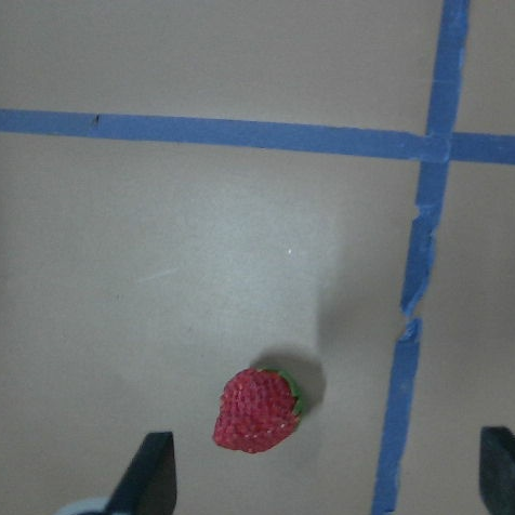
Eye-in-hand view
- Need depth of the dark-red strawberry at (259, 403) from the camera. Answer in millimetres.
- Depth: 186 millimetres.
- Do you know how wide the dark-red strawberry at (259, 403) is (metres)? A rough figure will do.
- That'd be about 0.03 metres.
